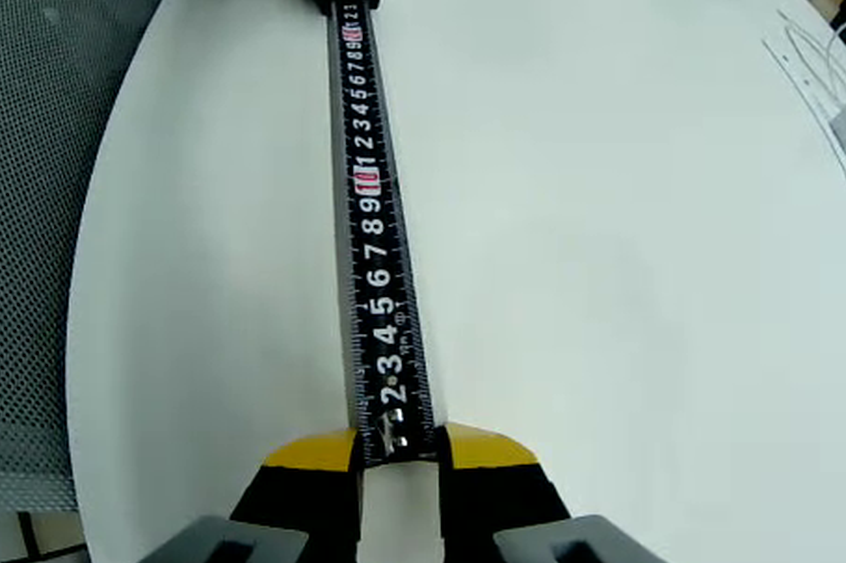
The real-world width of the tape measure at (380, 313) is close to 2.4 centimeters.
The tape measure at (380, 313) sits 13.3 centimeters from the camera.
